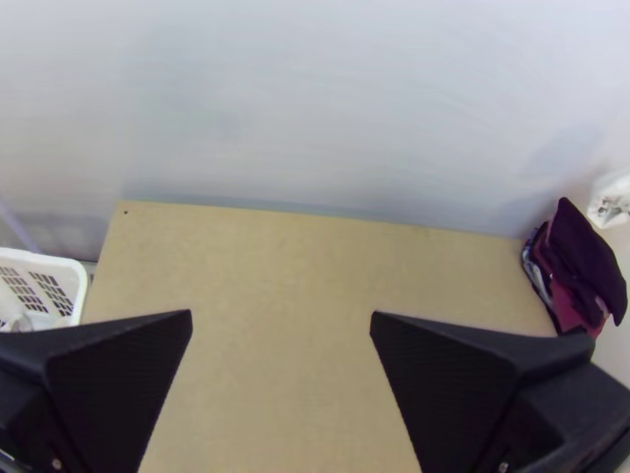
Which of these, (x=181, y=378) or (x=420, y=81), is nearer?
(x=181, y=378)

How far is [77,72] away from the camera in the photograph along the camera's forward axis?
0.959ft

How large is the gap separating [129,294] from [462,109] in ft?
2.04

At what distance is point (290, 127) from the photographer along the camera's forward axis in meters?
0.46

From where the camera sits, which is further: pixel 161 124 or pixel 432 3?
pixel 161 124

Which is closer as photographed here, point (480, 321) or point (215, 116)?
point (215, 116)

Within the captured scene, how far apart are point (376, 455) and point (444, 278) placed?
1.139ft

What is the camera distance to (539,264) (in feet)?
1.85

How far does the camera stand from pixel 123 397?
0.182ft

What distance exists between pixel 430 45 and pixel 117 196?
636 mm

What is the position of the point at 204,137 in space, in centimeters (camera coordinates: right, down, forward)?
(-17.7, -16.4, 45.0)

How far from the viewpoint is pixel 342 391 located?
0.39 meters

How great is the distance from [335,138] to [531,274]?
569 mm

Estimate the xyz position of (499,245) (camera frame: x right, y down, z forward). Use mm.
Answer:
(460, 20, 650)

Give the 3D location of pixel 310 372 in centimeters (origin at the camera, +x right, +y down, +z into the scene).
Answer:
(-0.3, 19.2, 39.7)

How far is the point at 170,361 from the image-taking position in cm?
8.2

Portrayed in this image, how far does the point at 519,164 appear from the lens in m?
0.56

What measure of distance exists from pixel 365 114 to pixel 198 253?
349 mm

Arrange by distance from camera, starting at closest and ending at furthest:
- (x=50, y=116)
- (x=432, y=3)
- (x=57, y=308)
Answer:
(x=432, y=3) → (x=50, y=116) → (x=57, y=308)

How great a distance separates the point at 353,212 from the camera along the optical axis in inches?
25.36

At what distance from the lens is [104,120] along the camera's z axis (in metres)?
0.38

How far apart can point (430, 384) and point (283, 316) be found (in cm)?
38.1

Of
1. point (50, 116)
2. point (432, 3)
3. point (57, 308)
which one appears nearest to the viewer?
point (432, 3)
